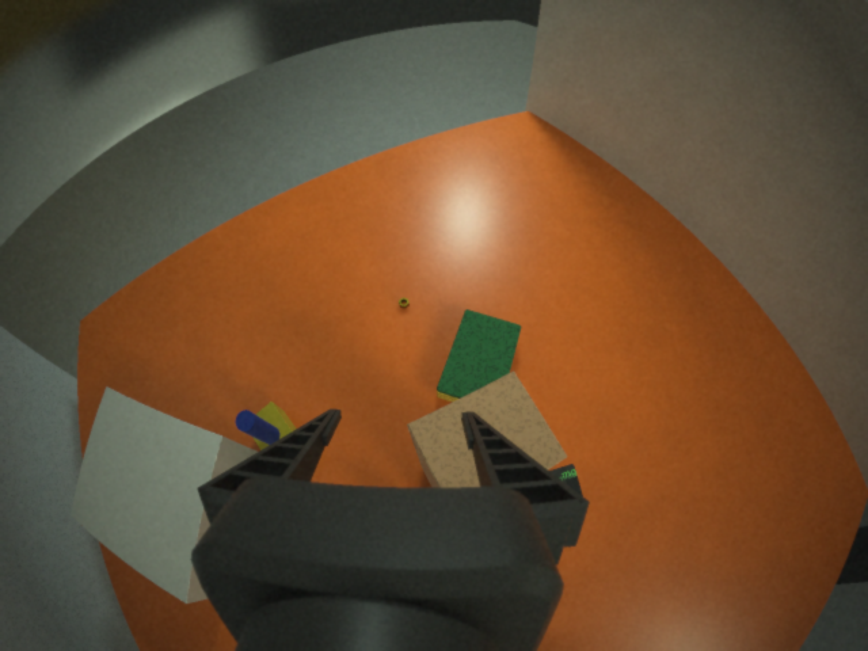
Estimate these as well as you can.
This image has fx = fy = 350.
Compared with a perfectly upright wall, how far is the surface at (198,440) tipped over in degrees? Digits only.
90
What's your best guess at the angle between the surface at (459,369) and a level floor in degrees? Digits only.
0
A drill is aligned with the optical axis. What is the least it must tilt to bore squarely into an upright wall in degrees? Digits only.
60
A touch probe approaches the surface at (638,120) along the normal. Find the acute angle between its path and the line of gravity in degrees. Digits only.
90
